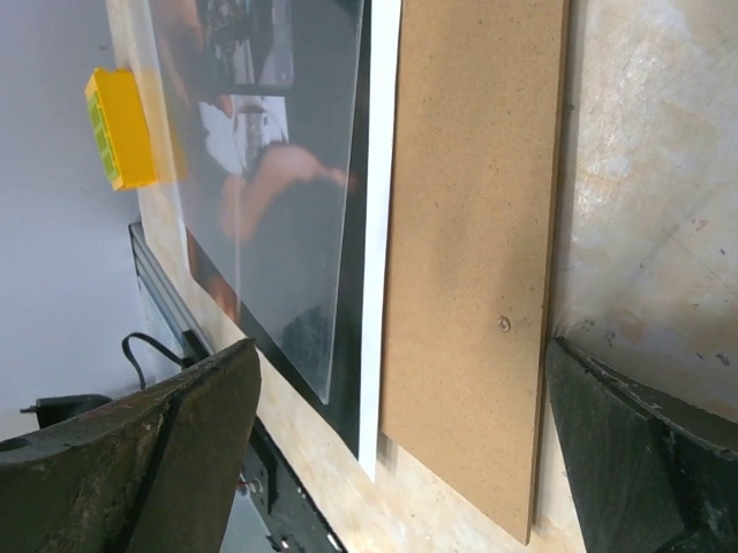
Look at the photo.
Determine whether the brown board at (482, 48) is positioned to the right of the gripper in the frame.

Yes.

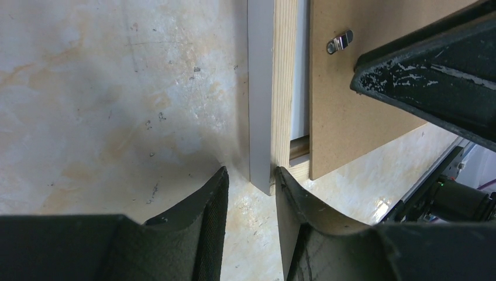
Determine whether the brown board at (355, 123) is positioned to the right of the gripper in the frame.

Yes.

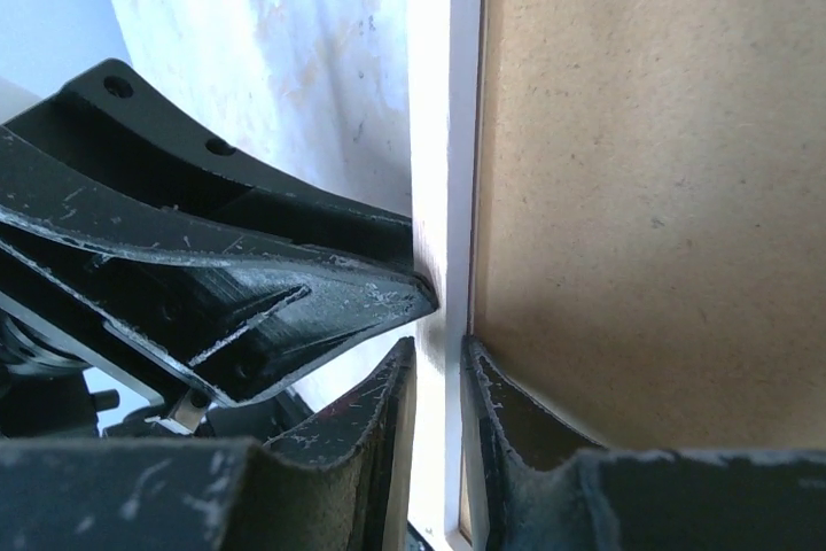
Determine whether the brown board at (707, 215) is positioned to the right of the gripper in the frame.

Yes.

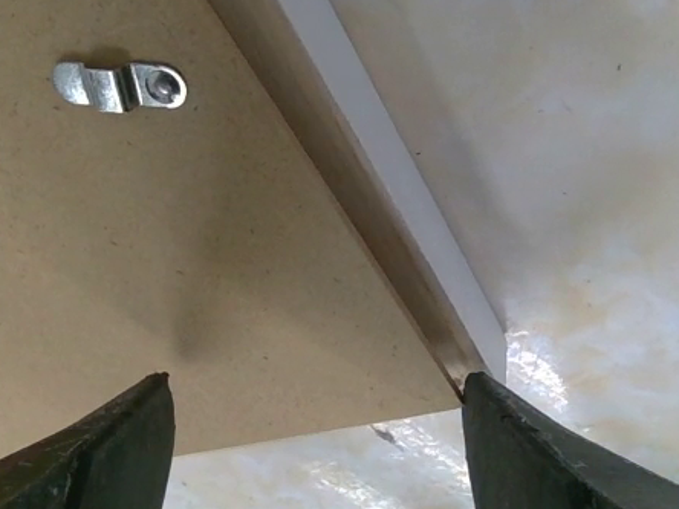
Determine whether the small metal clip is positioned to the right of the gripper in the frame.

No.

